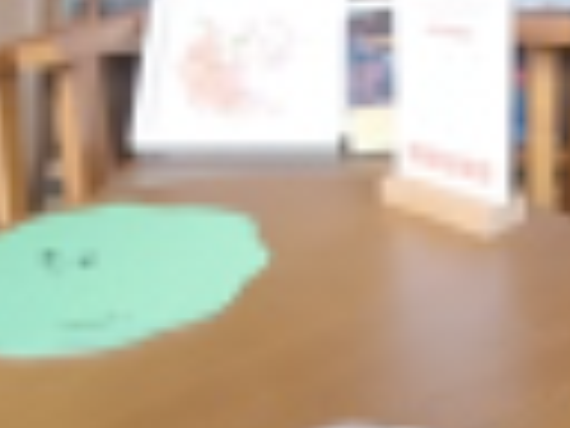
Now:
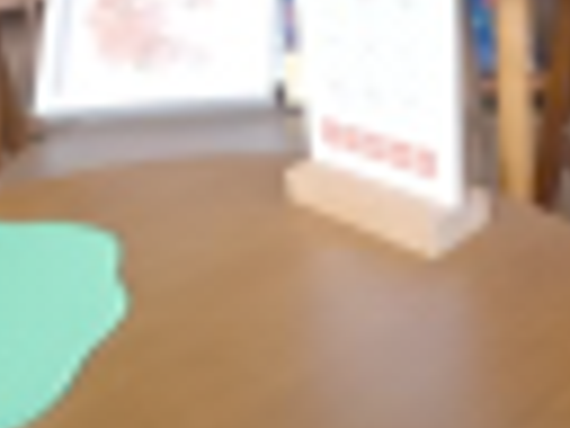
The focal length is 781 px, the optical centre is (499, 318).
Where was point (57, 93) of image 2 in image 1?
[151, 130]
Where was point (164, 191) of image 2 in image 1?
[281, 193]
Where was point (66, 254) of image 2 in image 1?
[212, 224]
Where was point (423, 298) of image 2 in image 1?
[481, 258]
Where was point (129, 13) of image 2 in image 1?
[215, 66]
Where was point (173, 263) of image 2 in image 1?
[299, 234]
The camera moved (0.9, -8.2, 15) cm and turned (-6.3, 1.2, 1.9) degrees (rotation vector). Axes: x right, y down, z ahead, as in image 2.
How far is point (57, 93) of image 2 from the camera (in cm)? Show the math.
In image 1: (151, 130)
Lens distortion: too large to triangulate
Depth by eye: about 78.3 cm
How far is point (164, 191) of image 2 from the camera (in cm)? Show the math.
In image 1: (281, 193)
Lens distortion: too large to triangulate
Depth by eye: about 42.7 cm
